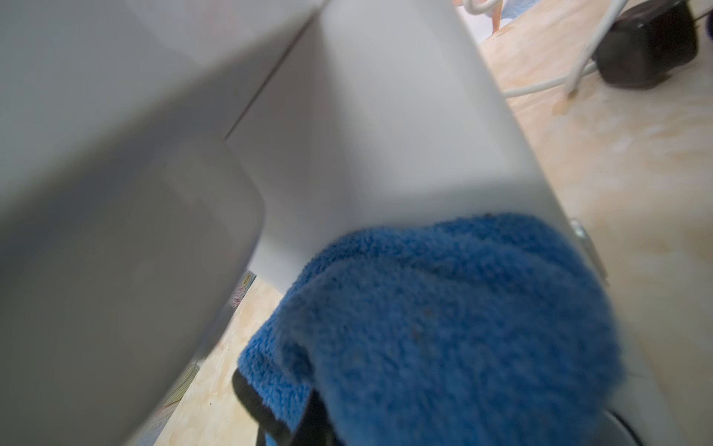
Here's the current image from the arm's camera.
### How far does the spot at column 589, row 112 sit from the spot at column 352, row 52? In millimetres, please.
That's roughly 219 millimetres.

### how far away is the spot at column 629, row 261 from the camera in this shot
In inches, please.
Depth: 4.5 inches.

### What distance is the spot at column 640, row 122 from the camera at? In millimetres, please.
The camera is 148 millimetres from the spot at column 640, row 122.

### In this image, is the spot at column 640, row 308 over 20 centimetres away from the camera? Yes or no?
no

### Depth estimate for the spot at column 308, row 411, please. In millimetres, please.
The camera is 62 millimetres from the spot at column 308, row 411.

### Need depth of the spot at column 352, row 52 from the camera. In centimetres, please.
Its depth is about 4.7 centimetres.

